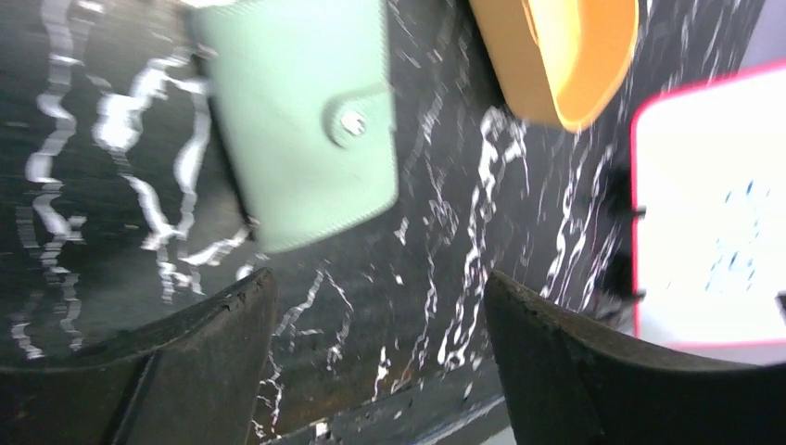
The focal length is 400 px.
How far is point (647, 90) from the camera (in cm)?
41.1
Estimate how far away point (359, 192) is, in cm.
19.9
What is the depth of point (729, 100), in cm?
33.4
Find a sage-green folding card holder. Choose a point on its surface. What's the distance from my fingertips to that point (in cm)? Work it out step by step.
Where the fingertips would meet: pixel (379, 274), depth ≈ 14.9 cm
Sage-green folding card holder: pixel (298, 62), depth ≈ 15.9 cm
Forward = object depth − fingertip depth = 15.9 − 14.9 = 1.0 cm
Right of the fingertips ≈ -3.2 cm
Down from the fingertips ≈ -8.3 cm
Distance = √(forward² + right² + down²) = √(1.0² + (-3.2)² + (-8.3)²) = 9.0 cm
